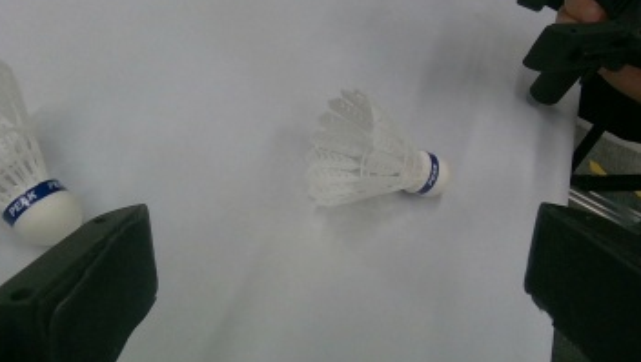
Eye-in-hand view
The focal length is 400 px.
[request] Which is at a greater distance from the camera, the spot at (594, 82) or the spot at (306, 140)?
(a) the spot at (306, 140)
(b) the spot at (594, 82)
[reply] (b)
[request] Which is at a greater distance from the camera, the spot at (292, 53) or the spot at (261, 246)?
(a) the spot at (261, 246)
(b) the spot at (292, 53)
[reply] (b)
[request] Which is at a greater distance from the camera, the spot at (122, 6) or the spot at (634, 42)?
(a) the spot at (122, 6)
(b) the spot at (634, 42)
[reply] (a)
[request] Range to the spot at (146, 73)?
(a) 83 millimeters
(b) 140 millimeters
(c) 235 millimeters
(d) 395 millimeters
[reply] (c)
